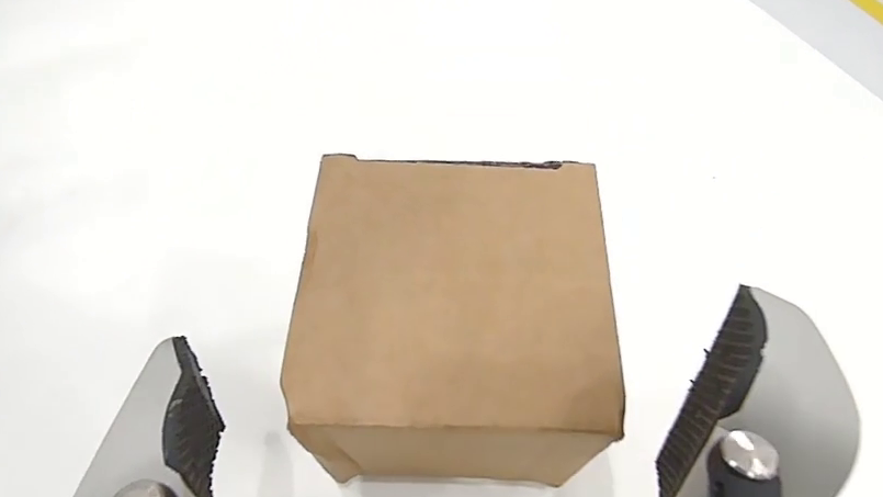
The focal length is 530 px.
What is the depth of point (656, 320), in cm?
22.9
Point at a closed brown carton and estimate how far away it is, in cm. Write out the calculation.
Position in the image: (455, 297)
Edge pixels: (291, 317), (617, 324)
Size in pixels = √((617 - 291)² + (324 - 317)²) = 326 px
Actual size ≈ 8.0 cm
Distance = focal length × actual size / size in pixels = 530 × 8.0 / 326 = 13.0 cm
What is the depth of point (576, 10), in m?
0.34
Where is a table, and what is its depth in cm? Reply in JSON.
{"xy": [17, 132], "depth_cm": 27.4}
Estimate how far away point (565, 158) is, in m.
0.28
